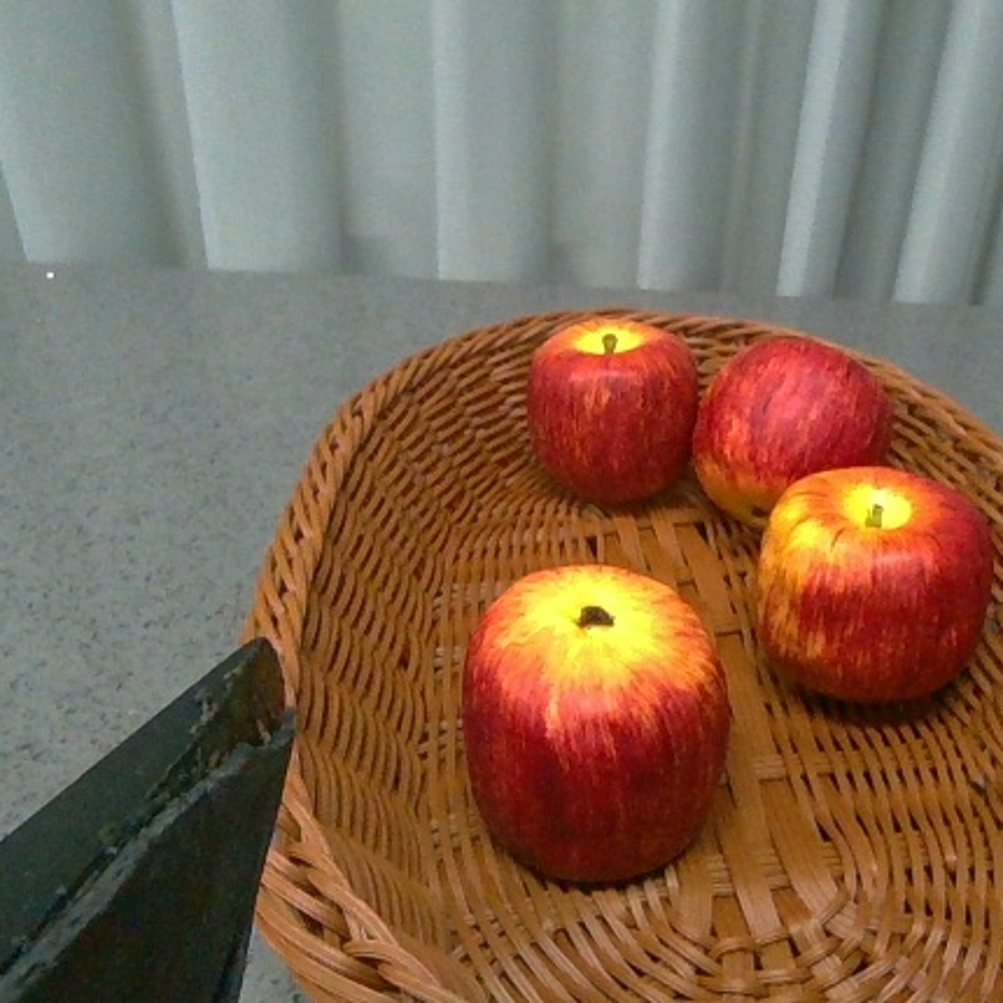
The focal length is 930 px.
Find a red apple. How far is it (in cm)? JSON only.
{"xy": [598, 693], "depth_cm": 21.0}
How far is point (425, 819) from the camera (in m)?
0.246
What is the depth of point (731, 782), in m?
0.261
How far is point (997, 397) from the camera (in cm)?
52.3
